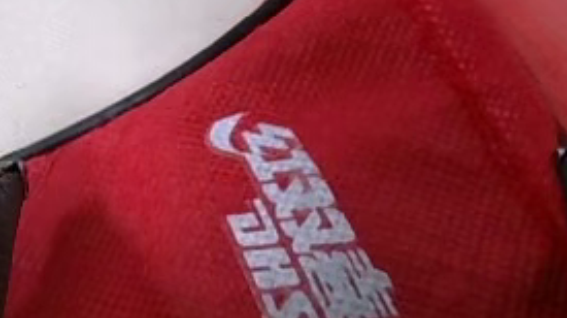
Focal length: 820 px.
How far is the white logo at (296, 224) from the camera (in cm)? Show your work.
True size ≈ 1.3 cm
Edges: (237, 247), (335, 209)
Size in pixels = √((335 - 237)² + (247 - 209)²) = 105 px
Depth = focal length · true size / size in pixels = 820 · 1.3 / 105 = 10.2 cm
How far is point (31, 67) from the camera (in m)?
0.147
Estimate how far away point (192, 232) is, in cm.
10.2
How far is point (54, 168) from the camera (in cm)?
11.7
